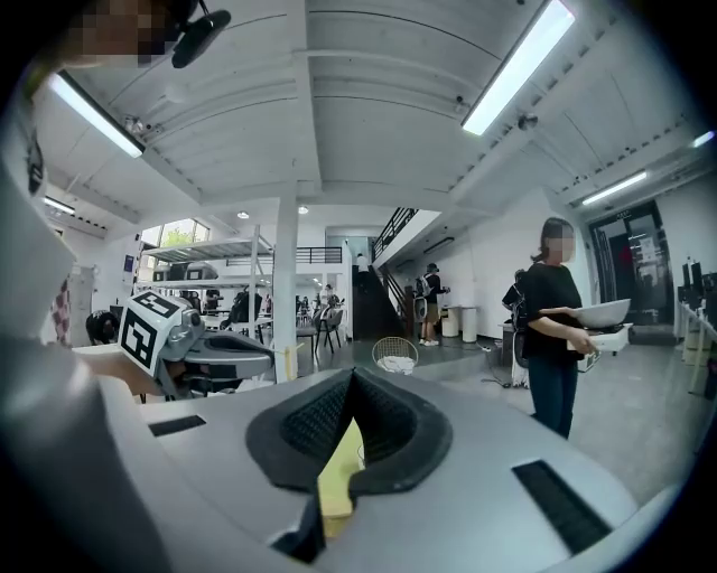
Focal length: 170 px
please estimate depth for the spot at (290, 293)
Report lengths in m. 1.99 m
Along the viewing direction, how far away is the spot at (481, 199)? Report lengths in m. 2.41 m
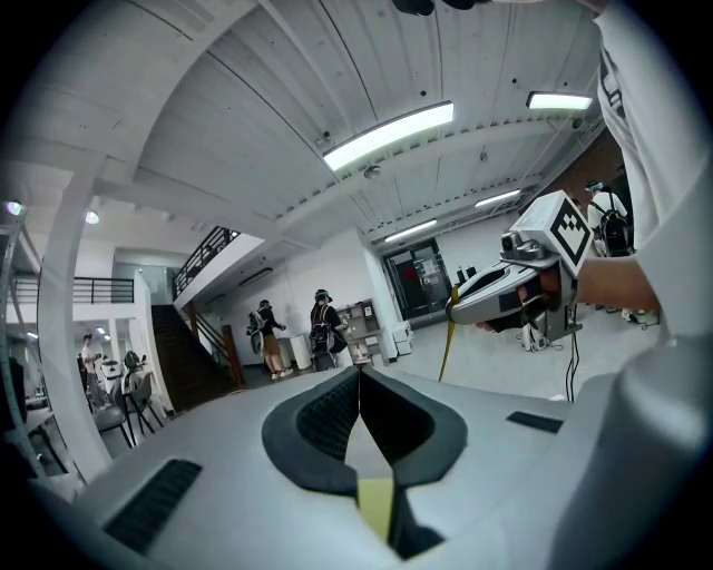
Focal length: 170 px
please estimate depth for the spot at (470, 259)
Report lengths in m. 4.42 m
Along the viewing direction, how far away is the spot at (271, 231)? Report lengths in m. 2.45 m
